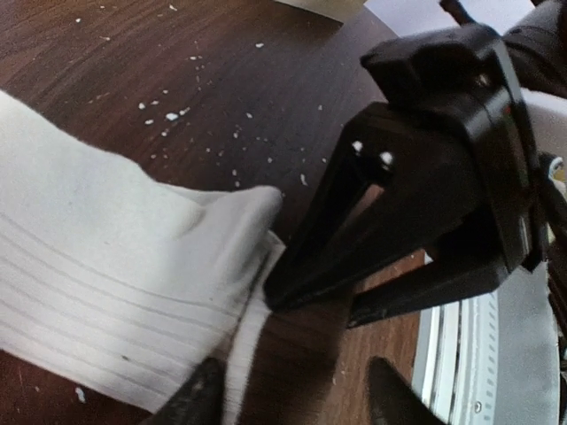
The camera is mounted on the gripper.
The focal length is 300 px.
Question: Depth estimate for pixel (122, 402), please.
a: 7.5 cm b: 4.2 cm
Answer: a: 7.5 cm

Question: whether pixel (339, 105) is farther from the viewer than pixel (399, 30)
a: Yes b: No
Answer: b: No

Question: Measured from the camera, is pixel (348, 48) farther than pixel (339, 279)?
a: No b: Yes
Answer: b: Yes

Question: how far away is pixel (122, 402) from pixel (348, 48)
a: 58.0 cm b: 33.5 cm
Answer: b: 33.5 cm

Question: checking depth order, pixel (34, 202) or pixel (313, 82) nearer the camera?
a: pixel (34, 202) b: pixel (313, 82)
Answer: a: pixel (34, 202)

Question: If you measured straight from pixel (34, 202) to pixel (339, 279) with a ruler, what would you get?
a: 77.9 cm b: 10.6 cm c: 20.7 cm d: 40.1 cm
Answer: b: 10.6 cm

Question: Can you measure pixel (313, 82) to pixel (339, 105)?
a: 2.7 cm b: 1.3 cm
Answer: a: 2.7 cm

